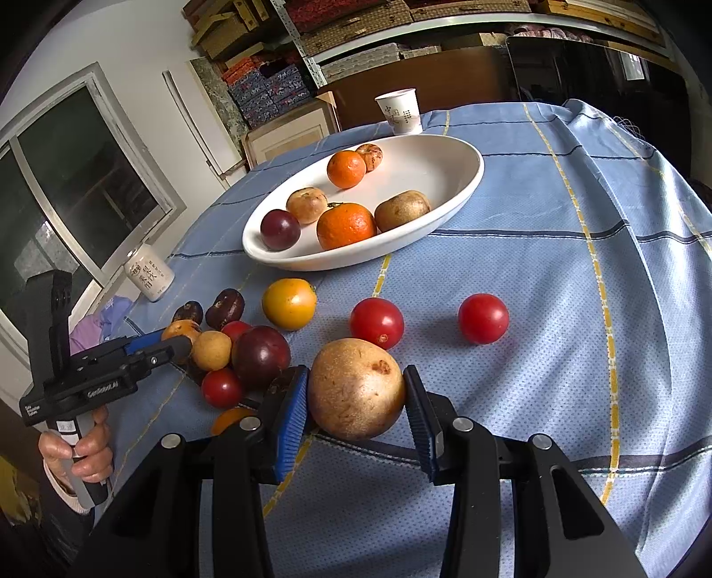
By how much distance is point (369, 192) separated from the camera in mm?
291

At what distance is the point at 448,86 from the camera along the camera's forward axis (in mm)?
859

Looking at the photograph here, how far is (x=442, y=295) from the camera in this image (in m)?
0.172

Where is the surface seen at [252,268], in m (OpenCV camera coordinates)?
(-0.117, -0.039, 0.288)

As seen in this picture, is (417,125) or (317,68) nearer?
(417,125)

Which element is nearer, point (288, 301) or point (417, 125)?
point (288, 301)

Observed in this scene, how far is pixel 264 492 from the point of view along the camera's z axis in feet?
0.398

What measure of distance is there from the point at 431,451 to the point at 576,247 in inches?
7.02

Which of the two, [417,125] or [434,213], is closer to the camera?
[434,213]

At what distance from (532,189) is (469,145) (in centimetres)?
7.9

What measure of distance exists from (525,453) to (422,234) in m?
0.154

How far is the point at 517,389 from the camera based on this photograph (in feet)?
0.371

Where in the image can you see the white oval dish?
[444, 195]

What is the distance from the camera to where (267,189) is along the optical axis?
48.9 cm

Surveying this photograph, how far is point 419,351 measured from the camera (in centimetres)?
15.2

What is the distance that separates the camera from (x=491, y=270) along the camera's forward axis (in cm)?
16.9

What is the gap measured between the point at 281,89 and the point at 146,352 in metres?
1.624

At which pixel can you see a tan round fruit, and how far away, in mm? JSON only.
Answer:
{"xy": [357, 387], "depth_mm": 102}

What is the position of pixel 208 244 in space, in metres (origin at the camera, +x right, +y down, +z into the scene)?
(-0.257, -0.102, 0.414)
